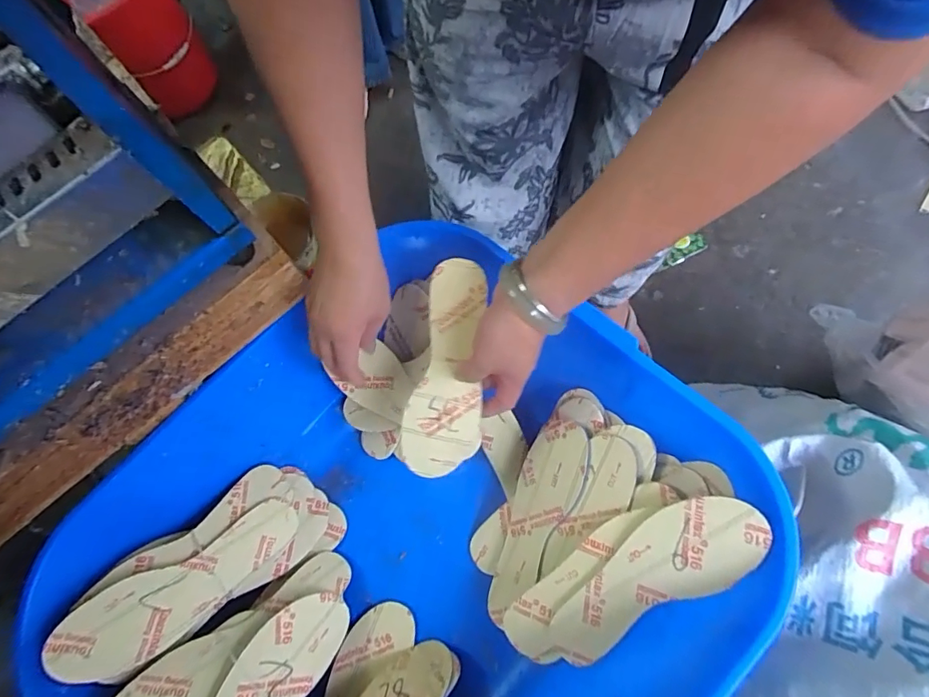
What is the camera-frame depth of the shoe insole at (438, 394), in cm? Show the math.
Edges: (470, 260), (433, 479)
True size parallel to the image plane ≈ 21.2 cm
Size in the image = sqrt((470 - 433)^2 + (479 - 260)^2) = 222 px
Focal length ≈ 490 px
Depth = focal length * true size / size in the image = 490 * 21.2 / 222 = 46.8 cm
